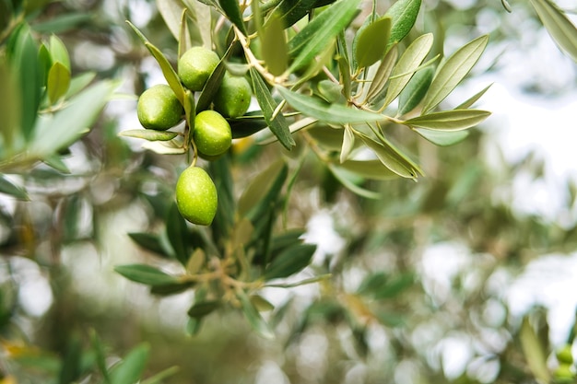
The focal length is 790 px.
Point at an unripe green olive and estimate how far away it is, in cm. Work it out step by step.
Position in the image: (196, 196)
Edge pixels: (190, 167), (203, 225)
Size in pixels = sqrt((203 - 190)^2 + (225 - 167)^2) = 59 px
Actual size ≈ 2.3 cm
Distance = focal length * actual size / size in pixels = 790 * 2.3 / 59 = 30.8 cm
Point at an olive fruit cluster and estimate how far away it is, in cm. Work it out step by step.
Position in the image: (203, 130)
Edge pixels: (195, 222), (197, 47)
Size in pixels = sqrt((197 - 195)^2 + (222 - 47)^2) = 175 px
Actual size ≈ 7.0 cm
Distance = focal length * actual size / size in pixels = 790 * 7.0 / 175 = 31.6 cm
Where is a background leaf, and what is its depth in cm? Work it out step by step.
Position in the image: (408, 65)
Edge pixels: (384, 104), (429, 33)
Size in pixels = sqrt((429 - 384)^2 + (104 - 33)^2) = 84 px
Actual size ≈ 3.5 cm
Distance = focal length * actual size / size in pixels = 790 * 3.5 / 84 = 32.9 cm
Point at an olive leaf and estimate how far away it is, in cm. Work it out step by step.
Position in the image: (327, 109)
Edge pixels: (276, 88), (384, 119)
Size in pixels = sqrt((384 - 276)^2 + (119 - 88)^2) = 112 px
Actual size ≈ 4.2 cm
Distance = focal length * actual size / size in pixels = 790 * 4.2 / 112 = 29.6 cm
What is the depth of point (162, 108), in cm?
31.5
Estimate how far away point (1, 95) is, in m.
0.243
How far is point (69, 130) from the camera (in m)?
0.261
